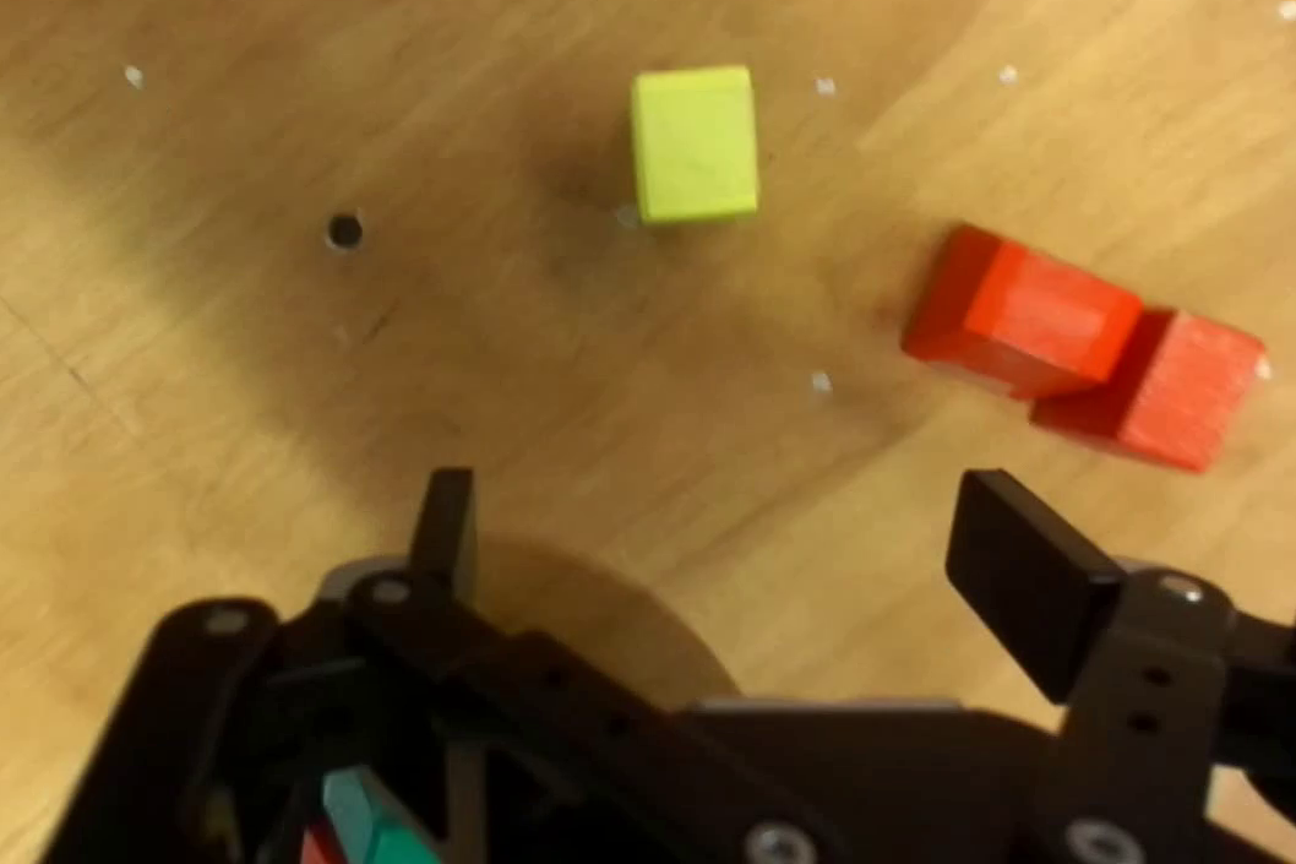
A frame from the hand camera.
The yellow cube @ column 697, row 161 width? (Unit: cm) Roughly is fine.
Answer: Somewhere near 3 cm.
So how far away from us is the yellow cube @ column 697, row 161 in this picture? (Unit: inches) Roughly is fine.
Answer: Its depth is about 8 in.
